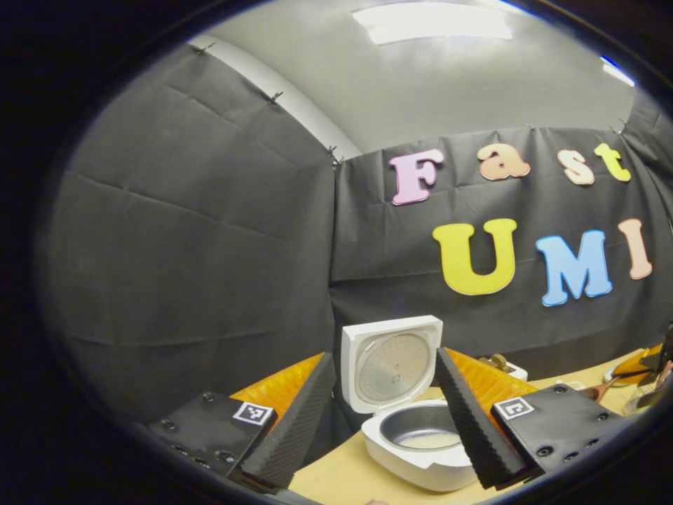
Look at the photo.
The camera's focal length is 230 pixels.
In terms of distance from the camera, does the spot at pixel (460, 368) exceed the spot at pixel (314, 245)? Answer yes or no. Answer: No.
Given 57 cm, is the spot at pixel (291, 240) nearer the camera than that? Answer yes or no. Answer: No.
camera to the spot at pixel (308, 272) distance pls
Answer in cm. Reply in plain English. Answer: Roughly 107.0 cm from the viewpoint.
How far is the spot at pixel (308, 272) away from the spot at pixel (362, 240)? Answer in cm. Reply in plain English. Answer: It comes to 32.5 cm.
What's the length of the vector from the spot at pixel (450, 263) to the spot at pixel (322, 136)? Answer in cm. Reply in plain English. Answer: They're about 237.3 cm apart.
